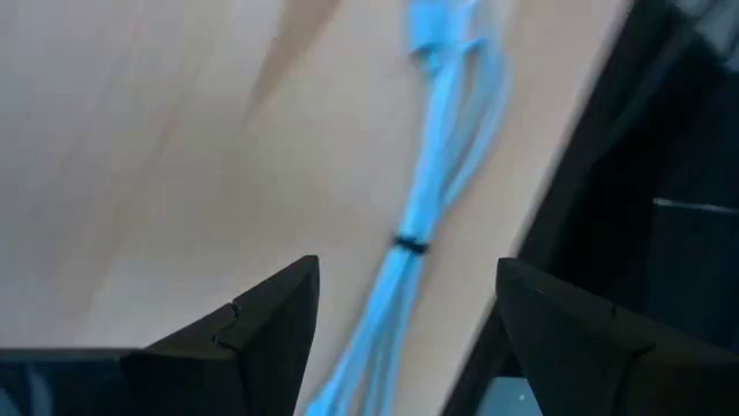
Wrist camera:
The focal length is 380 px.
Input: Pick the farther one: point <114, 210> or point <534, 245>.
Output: That's point <534, 245>.
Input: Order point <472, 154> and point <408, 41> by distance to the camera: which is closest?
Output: It looks like point <408, 41> is nearer.
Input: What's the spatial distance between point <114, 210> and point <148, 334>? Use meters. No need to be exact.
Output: Somewhere around 0.04 m.
